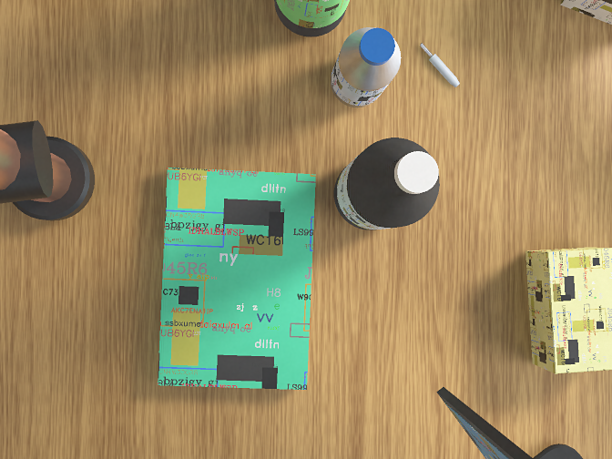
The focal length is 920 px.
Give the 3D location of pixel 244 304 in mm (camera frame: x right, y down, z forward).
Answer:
(-62, 76, 930)

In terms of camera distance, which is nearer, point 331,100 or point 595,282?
point 595,282

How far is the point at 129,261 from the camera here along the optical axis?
0.953 meters

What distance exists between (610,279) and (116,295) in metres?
0.496

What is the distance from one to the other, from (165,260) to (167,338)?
7.8 cm

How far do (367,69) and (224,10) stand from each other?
0.217 m

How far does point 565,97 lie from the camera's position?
0.976m

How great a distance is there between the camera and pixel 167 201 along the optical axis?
92.8 centimetres

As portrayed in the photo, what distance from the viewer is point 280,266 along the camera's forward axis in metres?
0.932

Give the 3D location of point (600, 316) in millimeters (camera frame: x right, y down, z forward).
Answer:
(288, 85, 896)

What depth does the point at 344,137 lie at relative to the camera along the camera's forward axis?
965 millimetres

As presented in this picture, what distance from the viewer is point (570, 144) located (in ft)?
3.201

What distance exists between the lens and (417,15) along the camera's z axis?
97.0cm

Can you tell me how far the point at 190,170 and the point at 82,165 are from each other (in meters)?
0.106

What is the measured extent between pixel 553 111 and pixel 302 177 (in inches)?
10.97

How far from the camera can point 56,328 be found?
948 mm

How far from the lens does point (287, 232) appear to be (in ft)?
3.061

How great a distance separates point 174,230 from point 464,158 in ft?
1.022

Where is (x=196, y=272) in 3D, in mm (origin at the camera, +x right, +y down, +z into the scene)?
(-110, 43, 928)
